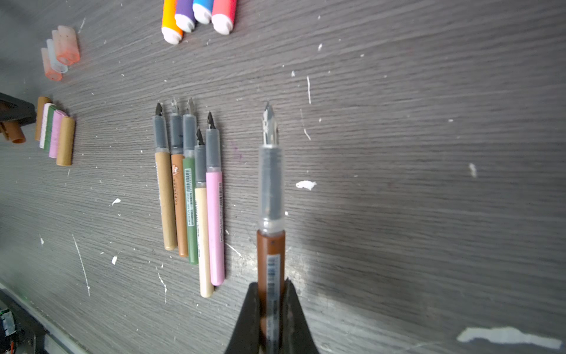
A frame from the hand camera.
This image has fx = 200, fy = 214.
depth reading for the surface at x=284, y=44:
13.3 cm
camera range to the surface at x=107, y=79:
22.3 cm
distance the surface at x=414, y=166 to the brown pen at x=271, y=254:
8.6 cm
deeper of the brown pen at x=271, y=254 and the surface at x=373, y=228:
The surface at x=373, y=228
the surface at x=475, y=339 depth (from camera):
9.3 cm
